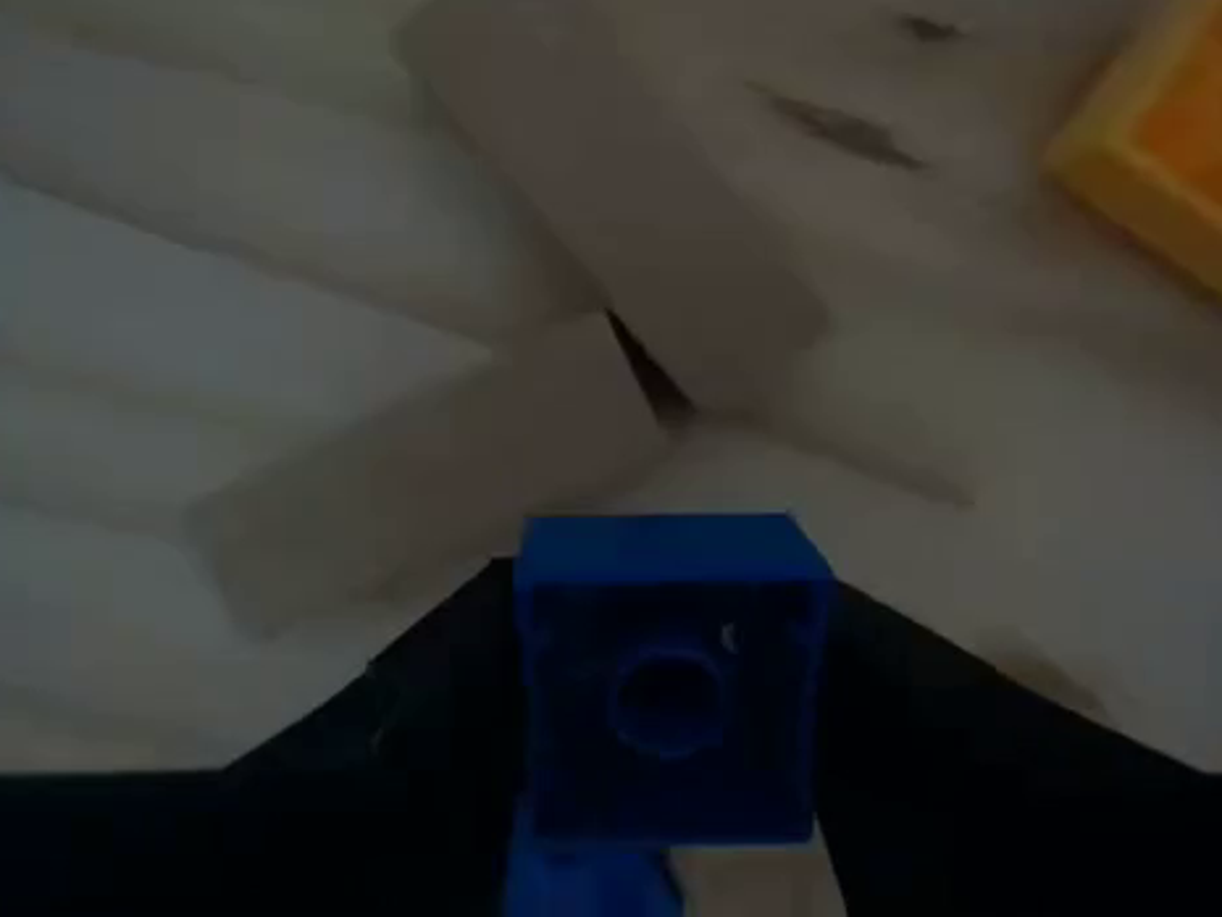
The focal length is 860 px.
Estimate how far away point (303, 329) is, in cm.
14.5
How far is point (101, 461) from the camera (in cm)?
15.0
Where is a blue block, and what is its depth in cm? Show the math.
Location: (671, 603)
Edges: (675, 516), (675, 842)
Size in the image = 842 − 516 = 326 px
True size ≈ 3.4 cm
Distance from the camera = focal length × true size ÷ size in the image = 860 × 3.4 ÷ 326 = 9.0 cm
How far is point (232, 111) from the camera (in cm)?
14.0
